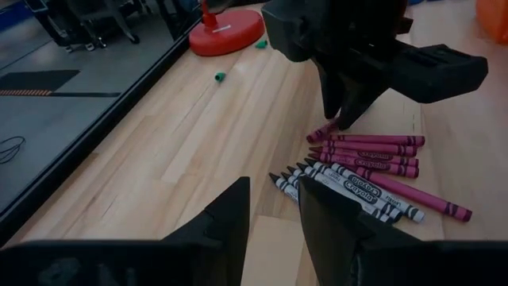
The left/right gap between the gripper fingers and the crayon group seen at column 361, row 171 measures 80 millimeters right.
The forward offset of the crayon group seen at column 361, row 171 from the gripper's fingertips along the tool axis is 101 millimeters.
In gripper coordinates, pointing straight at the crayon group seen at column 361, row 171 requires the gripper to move down.
